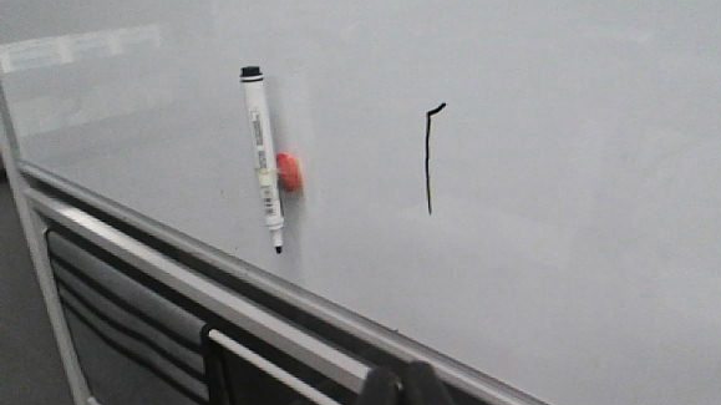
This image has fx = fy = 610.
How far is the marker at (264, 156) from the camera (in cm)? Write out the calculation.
Physical size ≈ 14.2 cm
Edges: (250, 66), (279, 252)
Size in pixels = √((279 − 250)² + (252 − 66)²) = 188 px
Distance = focal length × physical size ÷ size in pixels = 610 × 14.2 ÷ 188 = 46.1 cm
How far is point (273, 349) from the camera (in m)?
0.57
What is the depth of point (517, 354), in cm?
36.8
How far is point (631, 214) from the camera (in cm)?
28.9
